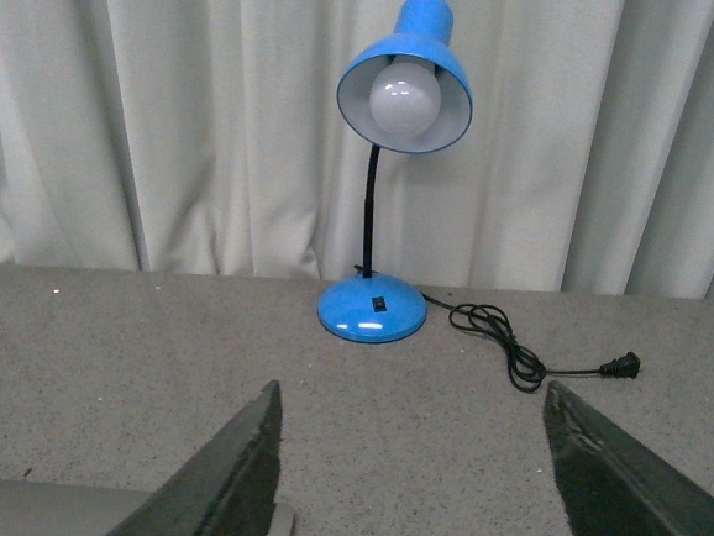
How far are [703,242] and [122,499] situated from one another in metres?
0.720

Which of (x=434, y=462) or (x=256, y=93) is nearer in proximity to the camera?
(x=434, y=462)

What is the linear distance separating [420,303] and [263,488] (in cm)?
54.6

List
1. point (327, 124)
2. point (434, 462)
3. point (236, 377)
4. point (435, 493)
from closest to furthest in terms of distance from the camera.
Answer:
point (435, 493), point (434, 462), point (236, 377), point (327, 124)

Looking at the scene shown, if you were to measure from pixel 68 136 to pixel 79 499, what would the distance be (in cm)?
45.4

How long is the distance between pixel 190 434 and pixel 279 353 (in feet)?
0.459

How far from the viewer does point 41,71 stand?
592mm

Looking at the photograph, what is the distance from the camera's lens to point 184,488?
0.067 meters

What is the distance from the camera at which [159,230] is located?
699mm

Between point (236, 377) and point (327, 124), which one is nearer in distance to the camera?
point (236, 377)

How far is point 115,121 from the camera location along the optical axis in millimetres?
644

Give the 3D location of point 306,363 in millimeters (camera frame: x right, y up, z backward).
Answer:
(-56, -108, -552)

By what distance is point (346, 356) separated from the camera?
562 millimetres

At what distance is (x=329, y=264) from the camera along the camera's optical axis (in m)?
0.707

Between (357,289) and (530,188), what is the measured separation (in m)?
0.256

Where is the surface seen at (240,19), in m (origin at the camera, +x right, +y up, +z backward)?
(-0.136, 0.290, -0.580)

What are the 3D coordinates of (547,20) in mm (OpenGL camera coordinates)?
(209, 271, -540)

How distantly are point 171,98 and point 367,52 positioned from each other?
328 mm

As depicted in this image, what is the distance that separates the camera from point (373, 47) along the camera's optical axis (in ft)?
1.294

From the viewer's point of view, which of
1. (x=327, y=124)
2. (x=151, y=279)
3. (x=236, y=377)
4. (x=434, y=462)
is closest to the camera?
(x=434, y=462)

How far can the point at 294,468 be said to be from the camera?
0.426 m

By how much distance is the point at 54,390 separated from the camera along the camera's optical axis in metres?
0.511

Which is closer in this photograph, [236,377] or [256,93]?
[236,377]
